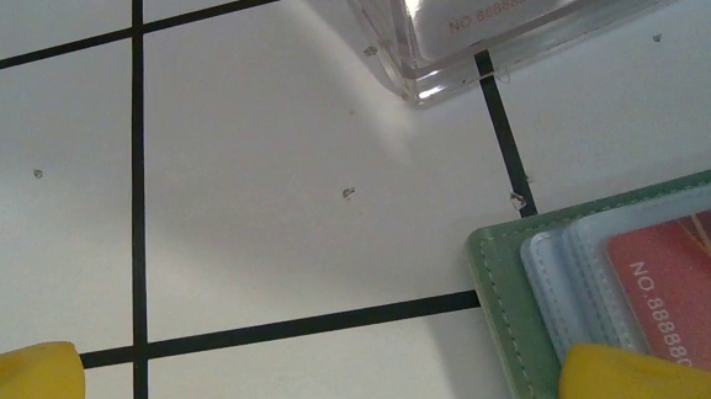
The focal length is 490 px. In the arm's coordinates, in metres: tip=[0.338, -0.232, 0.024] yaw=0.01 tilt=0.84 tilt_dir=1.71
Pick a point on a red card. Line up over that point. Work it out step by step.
Red card: at (659, 261)
Going straight down, the gripper lands at: (333, 369)
Error right in the picture ≈ 0.068 m
Error up in the picture ≈ 0.020 m
Picture right, in the arm's axes = (cos(yaw), sin(yaw)) = (cos(0.01), sin(0.01)) = (1.000, 0.010)
Picture up, in the arm's axes = (-sin(yaw), cos(yaw)) = (-0.010, 1.000)
Move = error right × picture right + error up × picture up = 0.068 × (1.000, 0.010) + 0.020 × (-0.010, 1.000) = (0.068, 0.021) m
New position = tip + move = (0.338, -0.232) + (0.068, 0.021) = (0.406, -0.211) m
Length of the move = √(0.068² + 0.021²) = 0.071 m
Lined up to begin with (within 0.02 m)? 0.071 ≥ 0.02, so no
